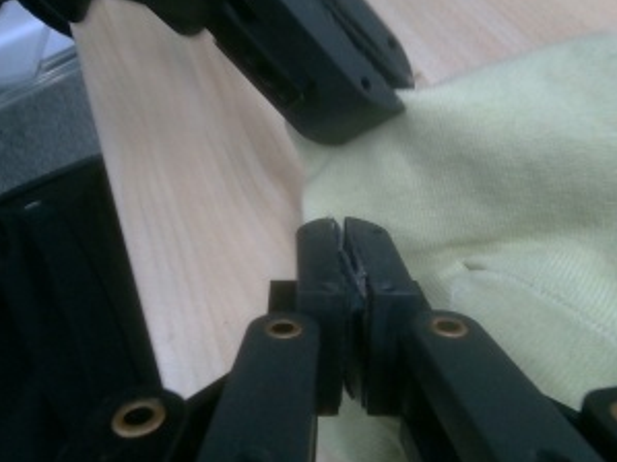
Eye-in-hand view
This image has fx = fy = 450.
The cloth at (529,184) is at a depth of 10.4 cm.
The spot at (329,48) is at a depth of 9.1 cm.
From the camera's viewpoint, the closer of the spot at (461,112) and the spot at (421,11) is the spot at (461,112).
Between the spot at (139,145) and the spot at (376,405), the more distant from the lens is the spot at (139,145).
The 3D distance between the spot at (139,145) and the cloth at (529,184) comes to 12.3 cm.
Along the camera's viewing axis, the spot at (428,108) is 10.3 cm out.
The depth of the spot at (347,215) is 9.6 cm.
